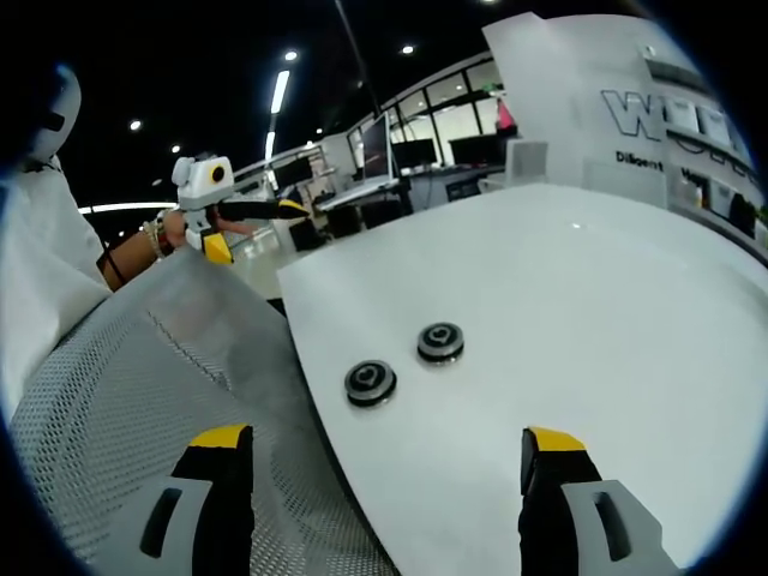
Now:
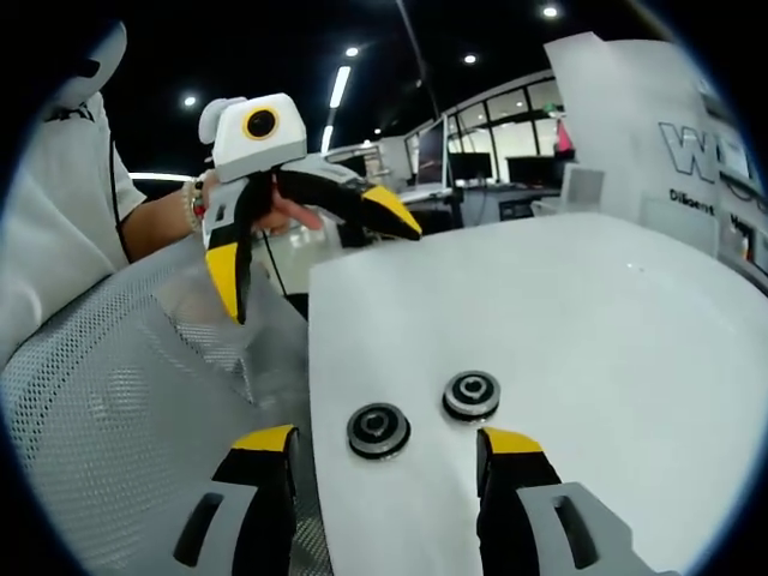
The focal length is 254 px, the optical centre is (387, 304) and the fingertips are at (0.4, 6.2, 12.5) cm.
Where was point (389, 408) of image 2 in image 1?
[376, 363]
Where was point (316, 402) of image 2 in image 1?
[309, 371]
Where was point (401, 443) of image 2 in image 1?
[391, 387]
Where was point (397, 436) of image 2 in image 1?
[387, 382]
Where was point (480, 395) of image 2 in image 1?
[446, 339]
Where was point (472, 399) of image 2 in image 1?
[440, 343]
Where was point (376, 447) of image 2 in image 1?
[371, 393]
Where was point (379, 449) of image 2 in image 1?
[374, 395]
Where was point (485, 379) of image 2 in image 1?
[449, 327]
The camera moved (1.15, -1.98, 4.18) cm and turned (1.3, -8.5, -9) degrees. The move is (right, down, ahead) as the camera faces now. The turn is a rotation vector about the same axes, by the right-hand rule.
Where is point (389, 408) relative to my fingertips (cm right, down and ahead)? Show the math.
In image 1: (376, 363)
Lens distortion: too large to triangulate
Estimated depth ~ 16.9 cm
Right of the camera ~ 0.1 cm
Down from the camera ~ 7.3 cm
From the fingertips = (right, down, depth) - fingertips = (0.1, 7.3, 16.9) - (0.4, 6.2, 12.5) = (-0.3, 1.1, 4.4) cm
Is that point where the fingertips would close? no
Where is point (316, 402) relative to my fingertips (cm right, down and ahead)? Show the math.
In image 1: (309, 371)
Lens distortion: too large to triangulate
Estimated depth ~ 21.0 cm
Right of the camera ~ -6.4 cm
Down from the camera ~ 8.8 cm
From the fingertips = (right, down, depth) - fingertips = (-6.4, 8.8, 21.0) - (0.4, 6.2, 12.5) = (-6.8, 2.6, 8.5) cm
Is that point where the fingertips would close? no
